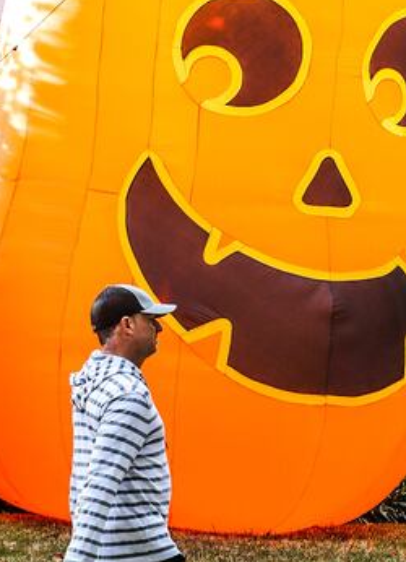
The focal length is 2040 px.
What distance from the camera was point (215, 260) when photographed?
10998mm

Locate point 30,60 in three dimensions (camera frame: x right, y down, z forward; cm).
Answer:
(-98, -124, 1152)

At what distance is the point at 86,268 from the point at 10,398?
33.1 inches

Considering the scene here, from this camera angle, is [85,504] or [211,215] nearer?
[85,504]

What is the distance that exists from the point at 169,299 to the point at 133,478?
464 centimetres

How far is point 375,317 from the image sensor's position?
1123 cm

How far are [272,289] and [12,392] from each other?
1.52 meters

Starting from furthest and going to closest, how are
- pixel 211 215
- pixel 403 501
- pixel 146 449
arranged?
1. pixel 403 501
2. pixel 211 215
3. pixel 146 449

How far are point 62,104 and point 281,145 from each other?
1234 mm

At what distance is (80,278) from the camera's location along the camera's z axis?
11.0m

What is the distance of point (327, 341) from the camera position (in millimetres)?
11079

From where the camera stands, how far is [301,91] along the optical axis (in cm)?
1118

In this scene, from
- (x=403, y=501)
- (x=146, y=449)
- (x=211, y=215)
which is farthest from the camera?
(x=403, y=501)

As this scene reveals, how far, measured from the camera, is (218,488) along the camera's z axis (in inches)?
439

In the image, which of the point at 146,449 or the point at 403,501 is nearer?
the point at 146,449

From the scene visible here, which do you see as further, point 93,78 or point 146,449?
point 93,78

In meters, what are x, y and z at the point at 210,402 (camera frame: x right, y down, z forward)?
(0.04, 0.65, 10.93)

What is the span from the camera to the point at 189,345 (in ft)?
35.8

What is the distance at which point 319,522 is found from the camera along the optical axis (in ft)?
38.6

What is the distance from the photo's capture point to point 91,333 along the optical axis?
11.0 m

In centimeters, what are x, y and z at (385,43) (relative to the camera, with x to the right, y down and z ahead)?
(103, -134, 1143)

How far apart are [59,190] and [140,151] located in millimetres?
494

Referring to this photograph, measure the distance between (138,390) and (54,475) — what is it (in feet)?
16.3
